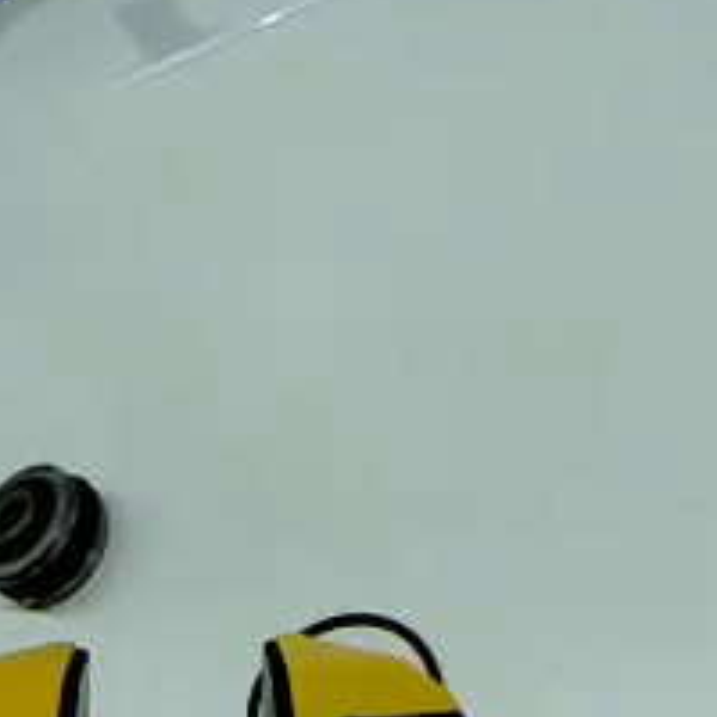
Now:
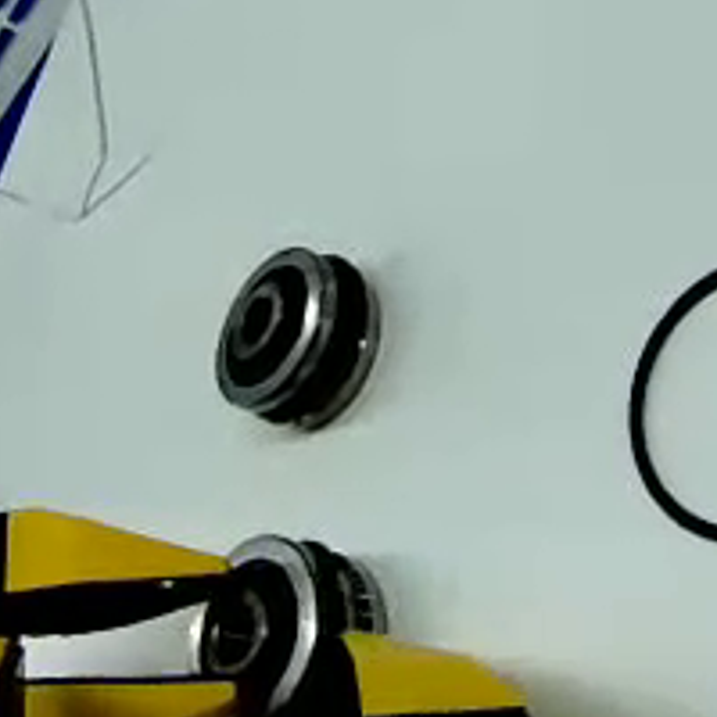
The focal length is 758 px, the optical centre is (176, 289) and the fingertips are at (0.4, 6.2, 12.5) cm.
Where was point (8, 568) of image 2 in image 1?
out of view
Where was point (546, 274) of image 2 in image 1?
[237, 561]
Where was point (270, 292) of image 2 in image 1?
[26, 495]
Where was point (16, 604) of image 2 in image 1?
out of view
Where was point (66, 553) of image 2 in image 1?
out of view
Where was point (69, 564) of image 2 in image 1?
out of view
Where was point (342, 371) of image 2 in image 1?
[66, 574]
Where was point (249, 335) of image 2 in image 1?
[1, 524]
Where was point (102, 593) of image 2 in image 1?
out of view
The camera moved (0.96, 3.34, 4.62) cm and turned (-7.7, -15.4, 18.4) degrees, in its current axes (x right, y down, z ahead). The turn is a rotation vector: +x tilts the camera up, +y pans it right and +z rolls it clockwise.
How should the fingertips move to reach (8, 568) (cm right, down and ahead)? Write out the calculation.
Same point in image 1: out of view, so can't triangulate
Depth ≈ 14.8 cm
Right of the camera ≈ -3.5 cm
Down from the camera ≈ 5.8 cm
Offset = (right, down, depth) - fingertips = (-3.5, 5.8, 14.8) - (0.4, 6.2, 12.5) = (-3.9, -0.4, 2.3) cm
Between the fingers? no
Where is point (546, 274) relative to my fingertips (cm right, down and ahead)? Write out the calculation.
Same point in image 1: (237, 561)
Lens distortion: too large to triangulate
Depth ≈ 13.4 cm
Right of the camera ≈ 7.2 cm
Down from the camera ≈ -0.3 cm
Offset = (right, down, depth) - fingertips = (7.2, -0.3, 13.4) - (0.4, 6.2, 12.5) = (6.8, -6.5, 0.9) cm
Between the fingers? no
